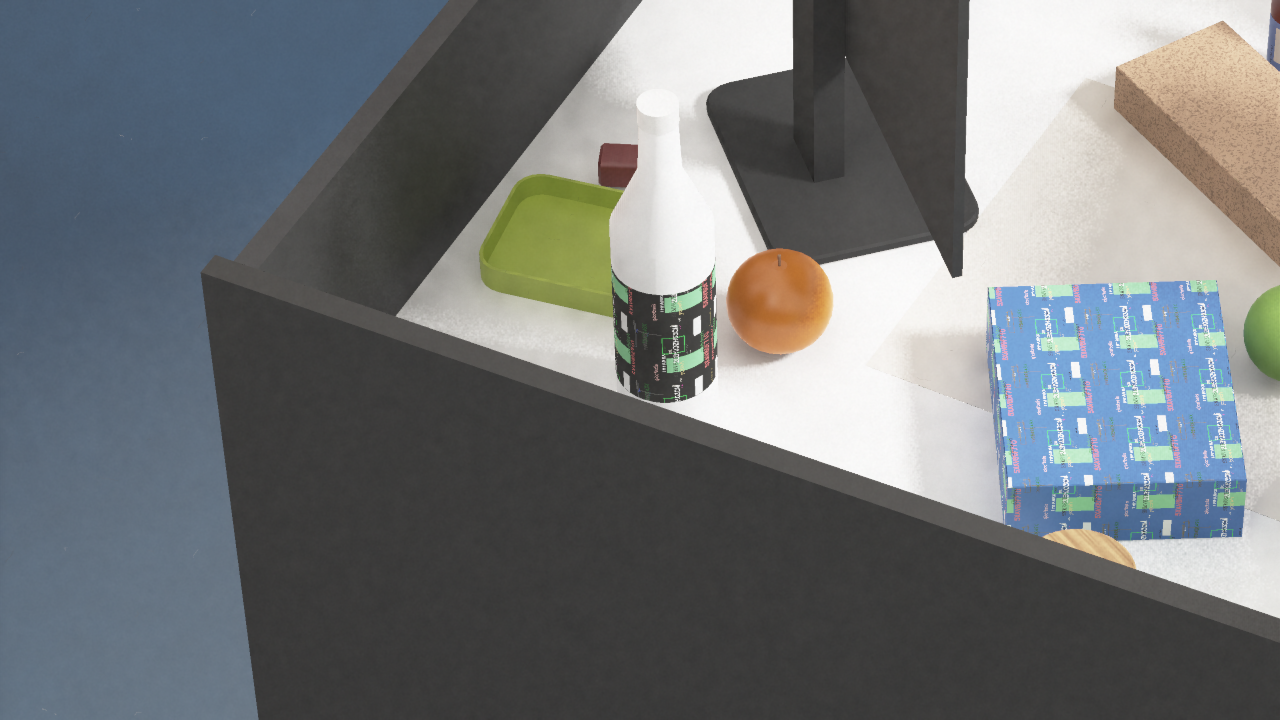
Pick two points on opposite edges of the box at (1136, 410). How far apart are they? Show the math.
Actual size: about 17.6 cm
Edge pixels: (993, 415), (1235, 408)
Size in pixels = sqrt((1235 - 993)^2 + (415 - 408)^2) = 242 px
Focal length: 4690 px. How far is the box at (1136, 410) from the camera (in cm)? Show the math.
Depth = focal length * actual size / size in pixels = 4690 * 17.6 / 242 = 341.1 cm
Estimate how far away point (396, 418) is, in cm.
331.8
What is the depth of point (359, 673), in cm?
354.3
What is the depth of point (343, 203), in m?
3.449
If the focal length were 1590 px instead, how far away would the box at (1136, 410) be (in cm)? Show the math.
Depth = focal length * actual size / size in pixels = 1590 * 17.6 / 242 = 115.6 cm
